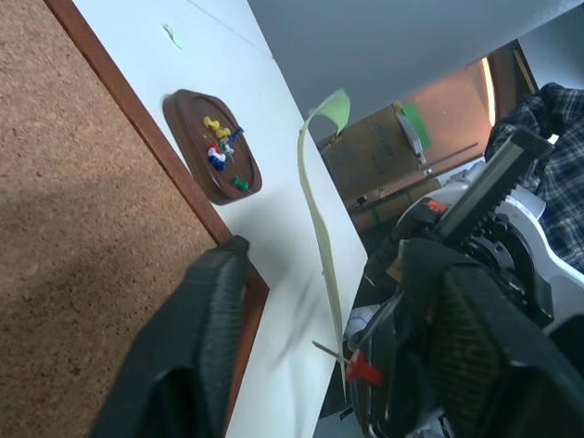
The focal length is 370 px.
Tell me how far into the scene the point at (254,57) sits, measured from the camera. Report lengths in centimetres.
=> 56.3
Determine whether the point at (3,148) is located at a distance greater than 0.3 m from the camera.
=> no
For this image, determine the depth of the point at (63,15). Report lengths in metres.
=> 0.182
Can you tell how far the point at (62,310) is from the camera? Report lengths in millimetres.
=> 124
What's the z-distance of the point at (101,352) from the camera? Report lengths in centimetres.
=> 13.0
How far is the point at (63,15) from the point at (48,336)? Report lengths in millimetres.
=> 160
